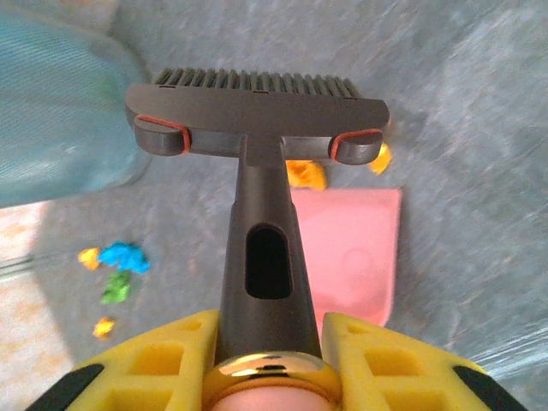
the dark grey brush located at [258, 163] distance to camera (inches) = 5.3
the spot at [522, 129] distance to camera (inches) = 8.6
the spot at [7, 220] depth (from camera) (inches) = 28.3
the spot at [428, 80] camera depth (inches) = 9.7
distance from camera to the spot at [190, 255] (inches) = 17.5
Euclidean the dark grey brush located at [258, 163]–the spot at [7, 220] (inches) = 32.5
